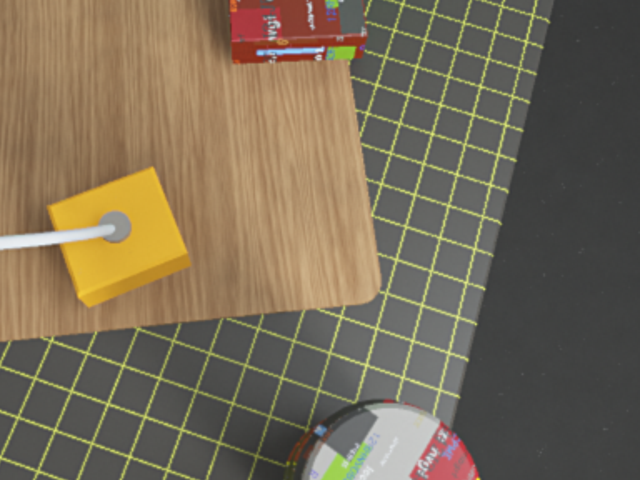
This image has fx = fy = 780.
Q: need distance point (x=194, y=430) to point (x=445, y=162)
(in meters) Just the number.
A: 0.212
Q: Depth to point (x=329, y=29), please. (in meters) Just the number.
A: 0.454
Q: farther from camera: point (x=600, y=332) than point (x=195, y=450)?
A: yes
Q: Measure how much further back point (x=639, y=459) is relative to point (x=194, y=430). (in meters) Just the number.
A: 0.781
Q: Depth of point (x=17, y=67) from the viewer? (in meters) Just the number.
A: 0.464
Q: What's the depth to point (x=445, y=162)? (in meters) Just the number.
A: 0.472
